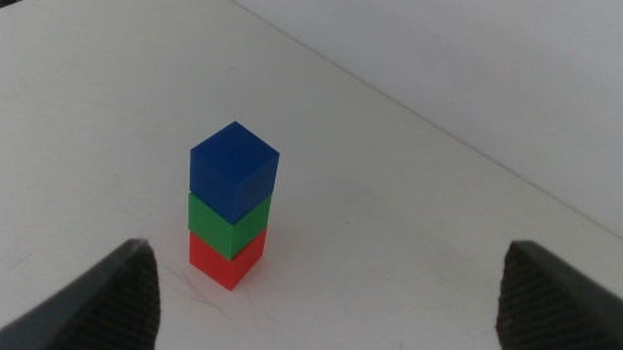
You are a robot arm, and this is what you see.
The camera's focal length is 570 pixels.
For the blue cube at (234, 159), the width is 0.070 m.
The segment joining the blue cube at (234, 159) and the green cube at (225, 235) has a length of 0.073 m.
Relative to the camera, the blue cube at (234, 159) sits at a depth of 0.431 m.
